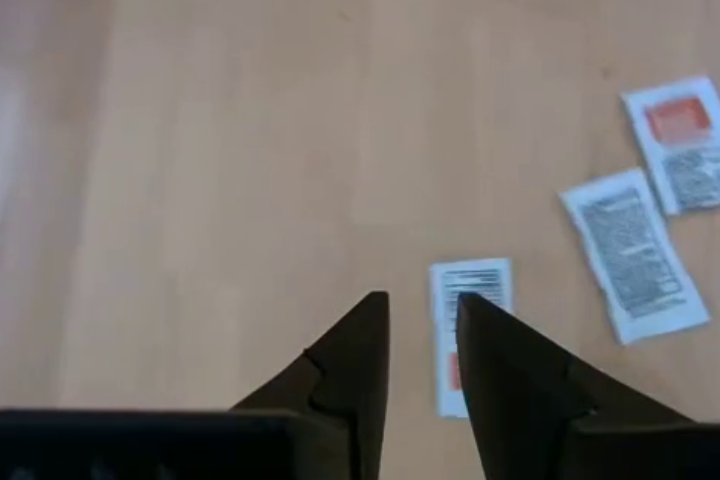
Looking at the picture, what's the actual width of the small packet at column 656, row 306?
around 3.1 cm
